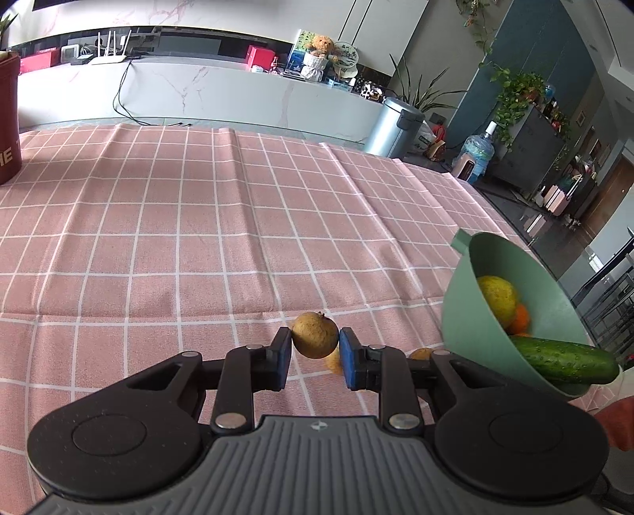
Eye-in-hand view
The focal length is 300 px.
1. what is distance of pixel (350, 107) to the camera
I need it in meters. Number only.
1.61
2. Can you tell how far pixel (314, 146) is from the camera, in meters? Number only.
0.47
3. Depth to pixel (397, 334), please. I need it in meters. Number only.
0.24
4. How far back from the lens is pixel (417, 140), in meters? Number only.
2.00
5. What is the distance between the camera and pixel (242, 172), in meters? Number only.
0.34
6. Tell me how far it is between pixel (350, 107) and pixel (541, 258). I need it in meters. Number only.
1.75
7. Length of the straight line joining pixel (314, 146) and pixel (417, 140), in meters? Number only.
1.86
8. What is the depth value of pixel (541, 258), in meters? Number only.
1.78
